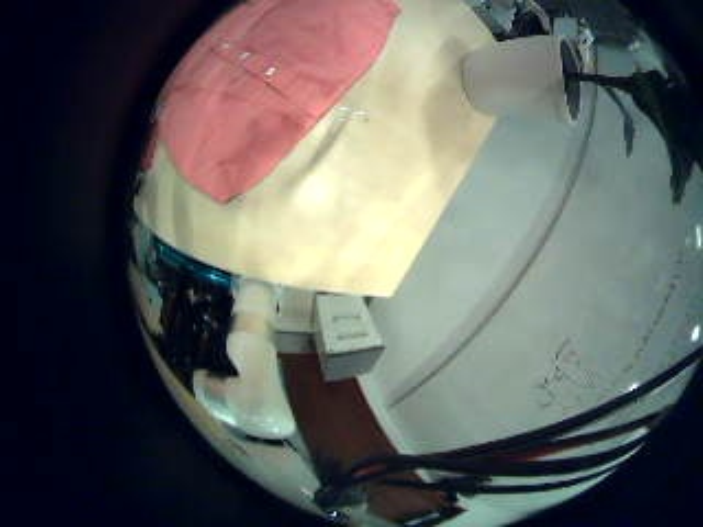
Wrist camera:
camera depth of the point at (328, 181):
24 cm.
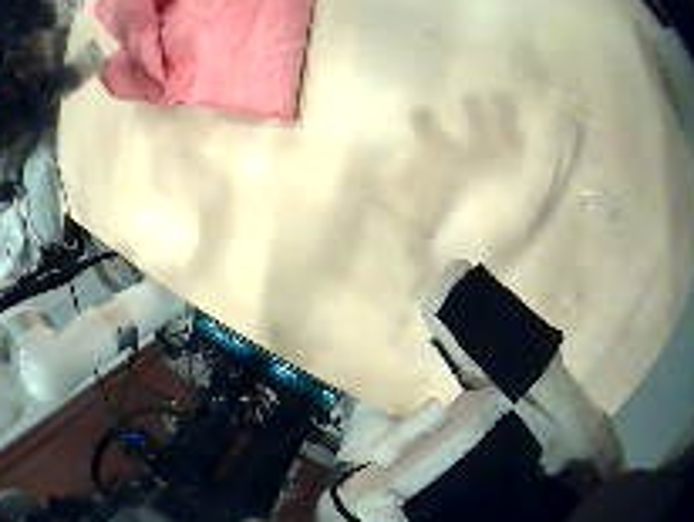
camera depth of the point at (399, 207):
24 cm.
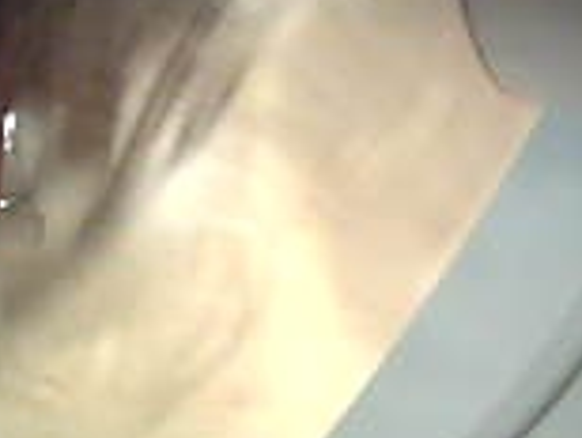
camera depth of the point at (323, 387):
21 cm.
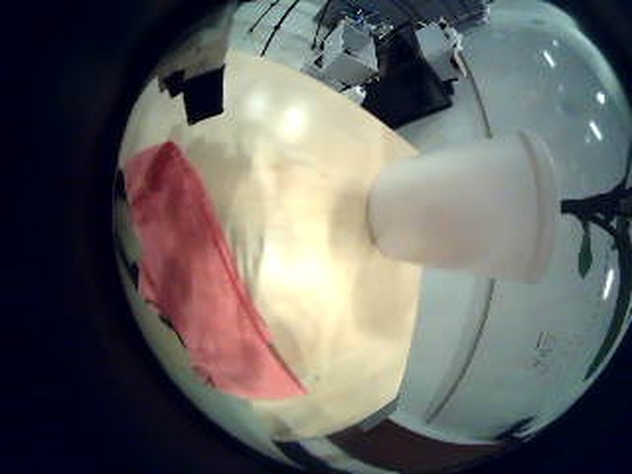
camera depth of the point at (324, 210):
16 cm.
